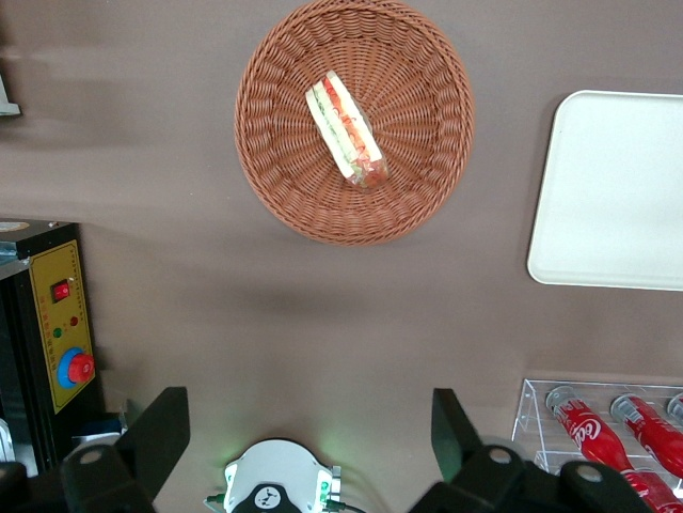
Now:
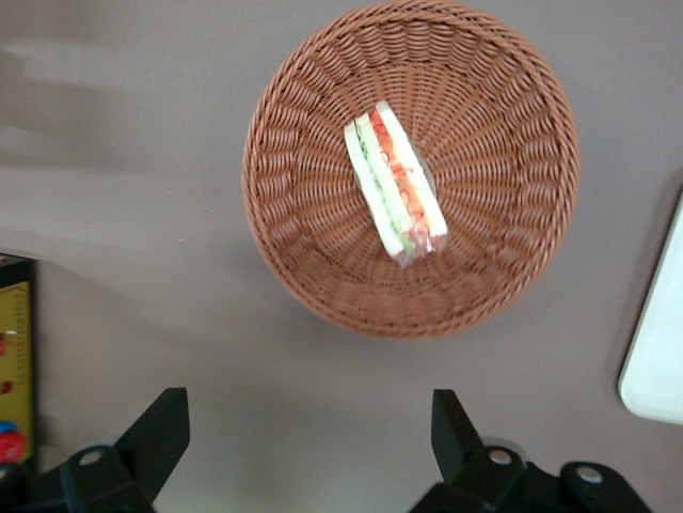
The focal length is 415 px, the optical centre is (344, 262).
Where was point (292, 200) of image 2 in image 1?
[273, 152]
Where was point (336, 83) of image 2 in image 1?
[296, 60]
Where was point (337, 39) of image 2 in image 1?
[293, 28]
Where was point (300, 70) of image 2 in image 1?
[268, 53]
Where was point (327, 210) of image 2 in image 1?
[300, 157]
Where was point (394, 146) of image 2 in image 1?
[342, 103]
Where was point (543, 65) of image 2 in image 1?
[440, 34]
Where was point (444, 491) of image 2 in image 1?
on the gripper
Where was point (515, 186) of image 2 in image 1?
[435, 124]
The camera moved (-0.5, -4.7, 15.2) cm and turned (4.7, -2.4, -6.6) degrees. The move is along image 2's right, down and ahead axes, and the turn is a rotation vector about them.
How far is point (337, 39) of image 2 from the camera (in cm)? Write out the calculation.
Same point in image 1: (293, 28)
Lens distortion: small
With the camera's turn undone = (293, 28) rotated by (-4.7, 2.4, 6.6) degrees = (336, 68)
Shift in y = 68 − 39 = 29 px
Pixels from centre = 68 − 262 = -194 px
Depth = (focal length × move down − pixels from centre × move ahead) ÷ shift = (415 × (-4.7) − (-194) × 15.2) ÷ 29 = (-1950.5 − (-2948.8)) ÷ 29 = 998.3 ÷ 29 = 34.4 cm
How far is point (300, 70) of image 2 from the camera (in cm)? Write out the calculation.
Same point in image 1: (268, 53)
Lens distortion: small
With the camera's turn undone = (268, 53) rotated by (-4.7, 2.4, 6.6) degrees = (310, 89)
Shift in y = 89 − 70 = 19 px
Pixels from centre = 89 − 262 = -173 px
Depth = (focal length × move down − pixels from centre × move ahead) ÷ shift = (415 × (-4.7) − (-173) × 15.2) ÷ 19 = (-1950.5 − (-2629.6)) ÷ 19 = 679.1 ÷ 19 = 35.7 cm
